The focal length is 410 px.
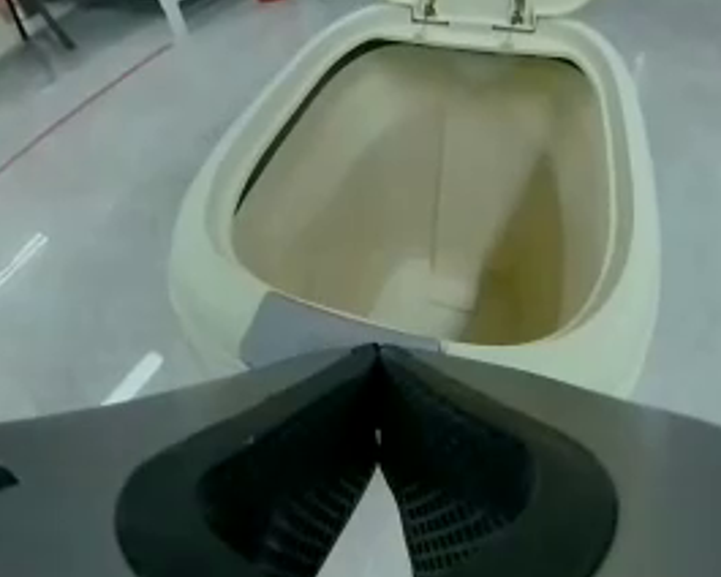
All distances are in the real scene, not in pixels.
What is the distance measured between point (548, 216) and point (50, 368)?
715 millimetres

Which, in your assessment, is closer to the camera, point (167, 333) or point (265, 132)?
point (265, 132)

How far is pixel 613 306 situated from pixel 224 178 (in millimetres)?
172

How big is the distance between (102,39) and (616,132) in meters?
1.709

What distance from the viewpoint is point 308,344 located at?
14.7 centimetres

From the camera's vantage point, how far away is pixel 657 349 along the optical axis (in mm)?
476

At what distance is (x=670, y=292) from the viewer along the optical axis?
0.503 metres

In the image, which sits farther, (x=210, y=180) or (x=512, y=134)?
(x=512, y=134)

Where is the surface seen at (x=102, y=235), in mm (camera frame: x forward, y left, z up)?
(705, 479, 74)

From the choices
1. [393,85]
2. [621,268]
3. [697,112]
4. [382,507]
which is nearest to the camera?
[621,268]

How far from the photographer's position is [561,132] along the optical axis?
0.287 metres

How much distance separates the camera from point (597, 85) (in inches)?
7.39

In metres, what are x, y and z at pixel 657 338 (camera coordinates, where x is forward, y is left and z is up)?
(0.481, -0.380, -0.087)

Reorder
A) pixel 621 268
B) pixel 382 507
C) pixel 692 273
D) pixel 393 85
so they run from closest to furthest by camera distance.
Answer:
pixel 621 268, pixel 393 85, pixel 382 507, pixel 692 273

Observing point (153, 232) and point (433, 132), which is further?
point (153, 232)

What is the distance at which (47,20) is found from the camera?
1.132m

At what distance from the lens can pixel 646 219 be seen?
14.5 centimetres

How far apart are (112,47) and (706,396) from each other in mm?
1752

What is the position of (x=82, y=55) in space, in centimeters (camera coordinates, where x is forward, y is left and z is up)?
(115.1, 101.4, 74.9)

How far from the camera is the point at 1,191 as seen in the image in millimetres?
820

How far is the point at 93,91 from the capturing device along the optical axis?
998mm

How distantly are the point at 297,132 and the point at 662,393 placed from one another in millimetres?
514

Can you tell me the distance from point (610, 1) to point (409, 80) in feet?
3.504
